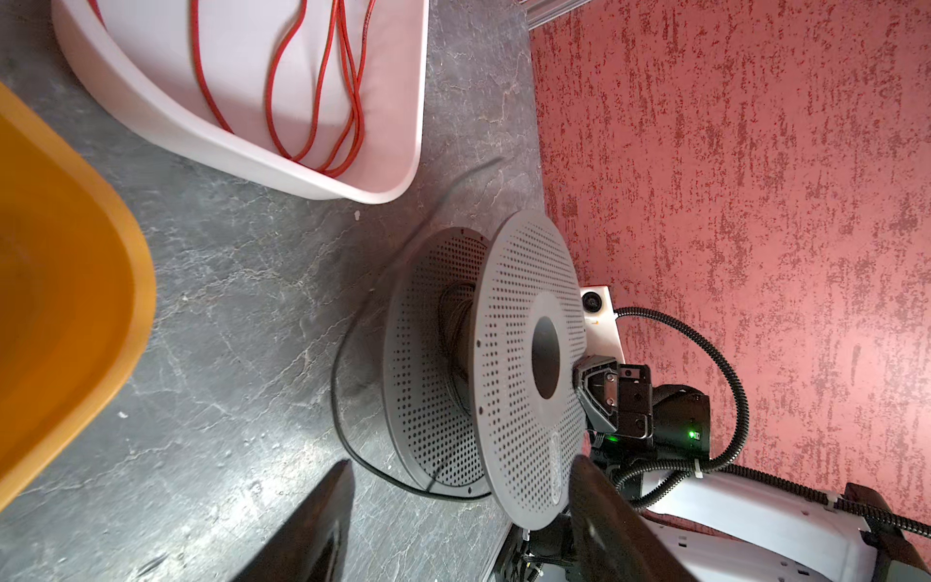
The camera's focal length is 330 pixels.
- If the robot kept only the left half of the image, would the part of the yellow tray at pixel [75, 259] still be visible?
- Yes.
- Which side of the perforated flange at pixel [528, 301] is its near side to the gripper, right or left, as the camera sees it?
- Left.
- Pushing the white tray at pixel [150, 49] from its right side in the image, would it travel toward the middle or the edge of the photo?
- The edge.
